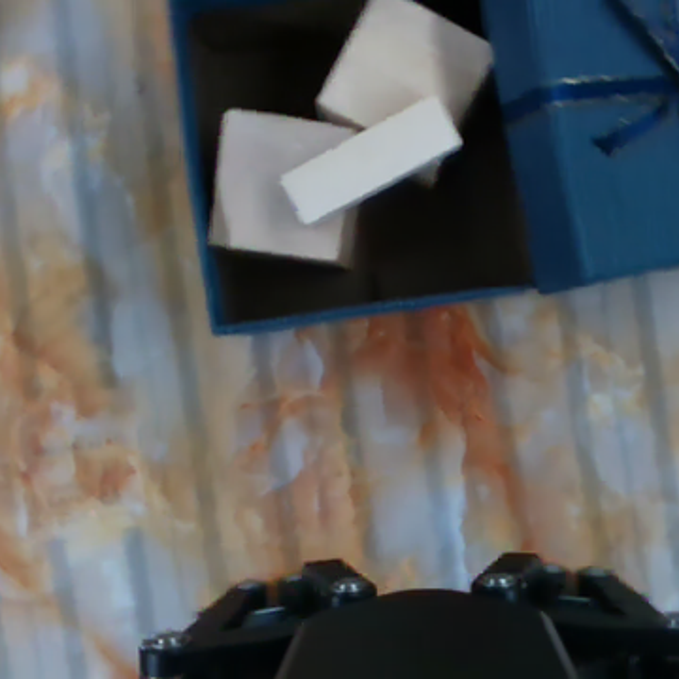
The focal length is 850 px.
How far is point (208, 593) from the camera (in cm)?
44.7
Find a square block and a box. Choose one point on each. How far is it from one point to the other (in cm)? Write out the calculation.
Square block: pixel (268, 140), depth ≈ 37.9 cm
Box: pixel (645, 87), depth ≈ 36.5 cm
Gap in the image plane ≈ 16.5 cm
Depth gap = 37.9 − 36.5 = 1.4 cm
Distance = √(gap in the image plane² + depth gap²) = √(16.5² + 1.4²) = 16.6 cm
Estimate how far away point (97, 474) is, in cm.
44.6
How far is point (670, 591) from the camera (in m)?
0.45
